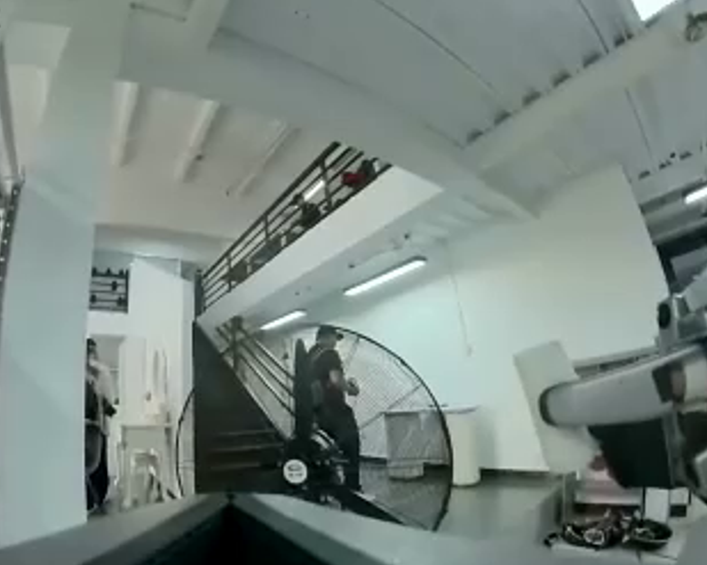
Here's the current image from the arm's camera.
Q1. At what distance from the camera does pixel [509, 186] appear?
A1. It's about 2.95 m away.

Q2. By how much does the camera's distance to pixel [126, 191] exceed its distance to pixel [509, 298]?
A2. Pixel [126, 191] is 1.45 m farther back.

Q3. Depth of pixel [117, 28] from the viewer?
A3. 0.99 m or so.

